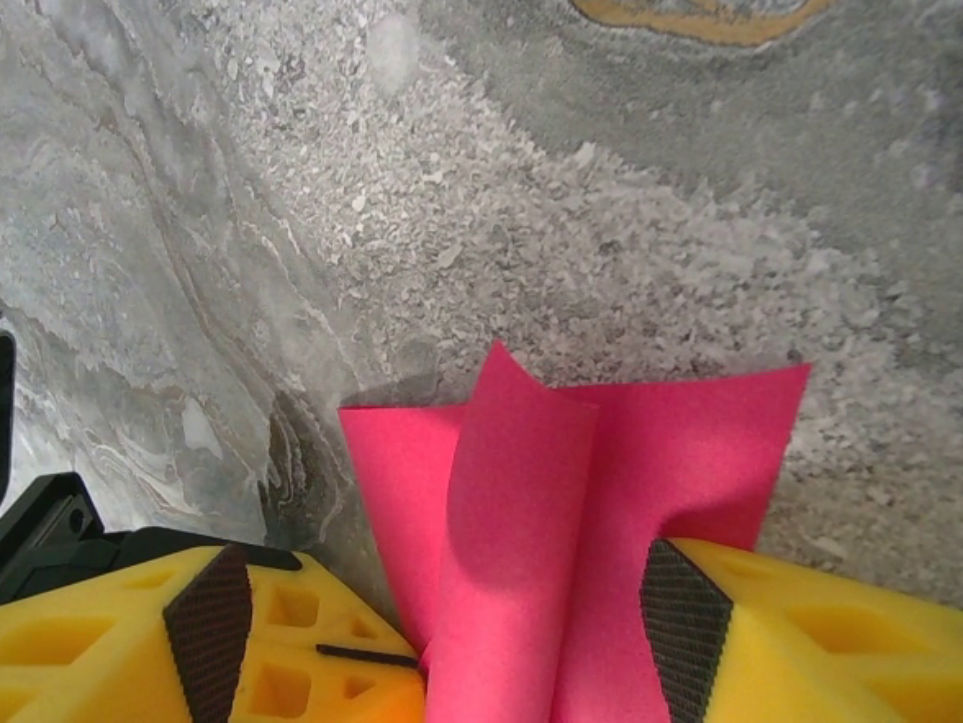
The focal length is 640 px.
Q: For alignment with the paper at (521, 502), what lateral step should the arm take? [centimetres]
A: Right by 1.2cm
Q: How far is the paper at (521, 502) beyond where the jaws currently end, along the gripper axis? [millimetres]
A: 12mm
